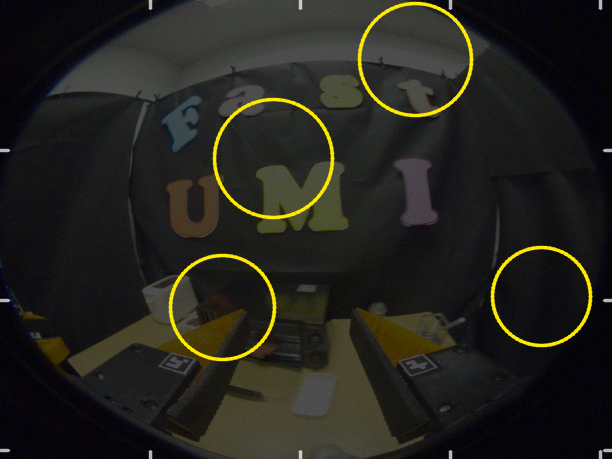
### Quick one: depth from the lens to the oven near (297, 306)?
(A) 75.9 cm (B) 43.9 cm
(B) 43.9 cm

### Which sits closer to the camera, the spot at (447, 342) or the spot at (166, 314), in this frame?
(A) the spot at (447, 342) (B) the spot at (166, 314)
(A) the spot at (447, 342)

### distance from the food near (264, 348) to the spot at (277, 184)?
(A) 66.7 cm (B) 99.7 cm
(A) 66.7 cm

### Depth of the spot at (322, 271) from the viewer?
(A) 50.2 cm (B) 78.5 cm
(B) 78.5 cm

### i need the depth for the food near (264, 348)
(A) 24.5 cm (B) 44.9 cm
(B) 44.9 cm

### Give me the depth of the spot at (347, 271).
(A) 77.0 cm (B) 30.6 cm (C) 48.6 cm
(A) 77.0 cm

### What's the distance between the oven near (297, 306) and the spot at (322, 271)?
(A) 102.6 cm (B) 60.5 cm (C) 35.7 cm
(C) 35.7 cm

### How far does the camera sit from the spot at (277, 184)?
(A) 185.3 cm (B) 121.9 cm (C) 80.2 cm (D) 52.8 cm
(C) 80.2 cm

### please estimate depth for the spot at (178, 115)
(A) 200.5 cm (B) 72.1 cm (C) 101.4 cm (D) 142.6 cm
(B) 72.1 cm

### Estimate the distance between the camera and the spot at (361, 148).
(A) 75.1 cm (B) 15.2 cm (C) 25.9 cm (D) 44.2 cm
(A) 75.1 cm

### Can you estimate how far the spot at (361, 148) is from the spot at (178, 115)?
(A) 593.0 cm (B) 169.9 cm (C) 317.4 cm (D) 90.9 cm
(D) 90.9 cm

